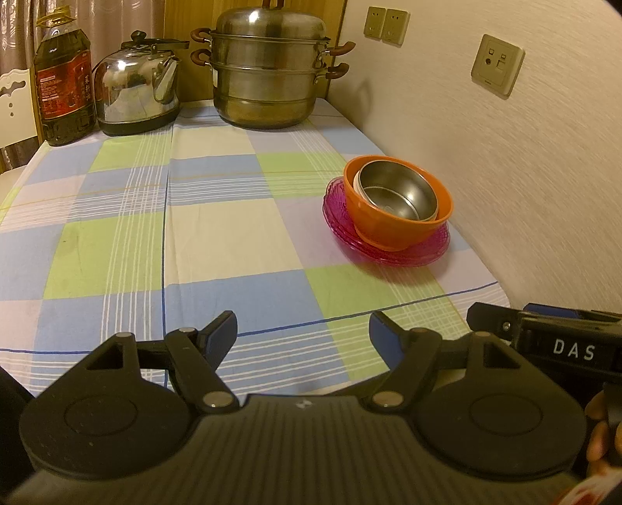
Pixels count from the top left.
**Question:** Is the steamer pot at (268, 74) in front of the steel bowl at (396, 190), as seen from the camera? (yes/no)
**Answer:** No

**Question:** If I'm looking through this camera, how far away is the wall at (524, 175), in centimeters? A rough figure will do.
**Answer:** Approx. 32 cm

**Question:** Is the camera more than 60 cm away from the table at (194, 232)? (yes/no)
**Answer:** No

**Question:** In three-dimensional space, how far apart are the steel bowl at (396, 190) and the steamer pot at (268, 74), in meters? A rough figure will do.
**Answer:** Approx. 0.37 m

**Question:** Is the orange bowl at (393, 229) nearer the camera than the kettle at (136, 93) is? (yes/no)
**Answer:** Yes

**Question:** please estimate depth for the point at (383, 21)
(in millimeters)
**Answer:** Approx. 533 mm

